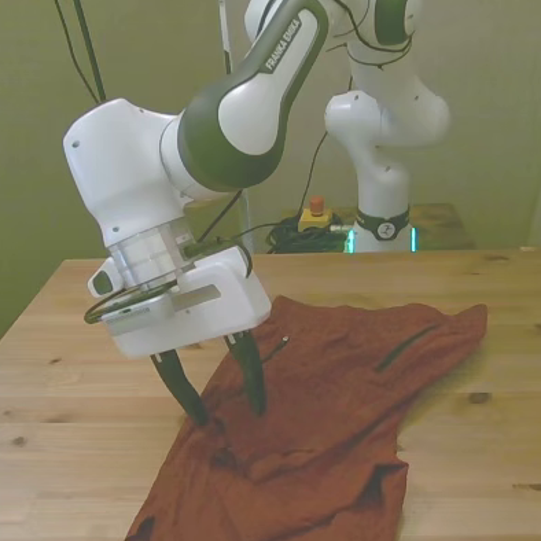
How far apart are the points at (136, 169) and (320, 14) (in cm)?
26.9
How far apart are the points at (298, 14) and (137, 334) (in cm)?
38.5
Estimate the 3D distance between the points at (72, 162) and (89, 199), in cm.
3.9
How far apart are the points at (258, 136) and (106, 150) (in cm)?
14.5
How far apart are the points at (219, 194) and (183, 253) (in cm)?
7.0
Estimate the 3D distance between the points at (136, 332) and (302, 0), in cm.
40.2
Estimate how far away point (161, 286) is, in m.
0.547
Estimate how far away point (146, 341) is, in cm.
59.9
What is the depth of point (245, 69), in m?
0.516
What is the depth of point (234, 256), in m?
0.523
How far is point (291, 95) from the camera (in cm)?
54.4
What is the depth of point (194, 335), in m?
0.564
